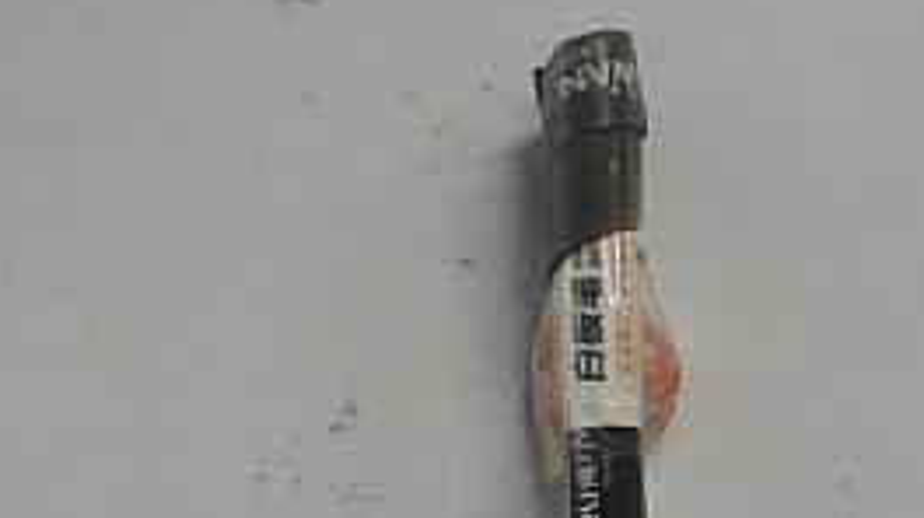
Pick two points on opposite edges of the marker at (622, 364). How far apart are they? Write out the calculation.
Actual span ≈ 2.8 cm
Endpoints: (533, 364), (677, 364)
Span in pixels = 677 − 533 = 144 px
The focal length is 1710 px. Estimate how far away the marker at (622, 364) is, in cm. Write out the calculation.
Depth = focal length × actual span ÷ span in pixels = 1710 × 2.8 ÷ 144 = 33.2 cm
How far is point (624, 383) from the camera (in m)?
0.32
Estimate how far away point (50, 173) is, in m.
0.36
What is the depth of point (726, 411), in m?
0.34
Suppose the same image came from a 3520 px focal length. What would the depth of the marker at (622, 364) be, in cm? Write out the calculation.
Depth = focal length × actual span ÷ span in pixels = 3520 × 2.8 ÷ 144 = 68.4 cm
